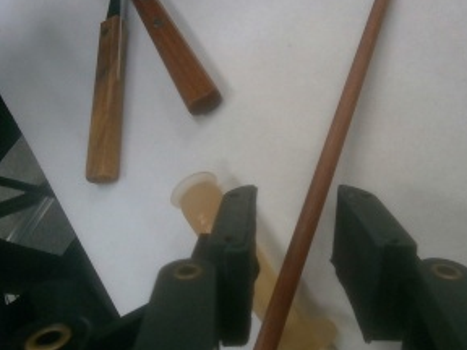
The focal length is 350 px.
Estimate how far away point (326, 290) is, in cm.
12.3
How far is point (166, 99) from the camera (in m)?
0.182
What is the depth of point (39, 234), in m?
1.234
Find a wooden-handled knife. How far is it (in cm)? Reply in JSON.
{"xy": [107, 98], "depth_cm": 18.9}
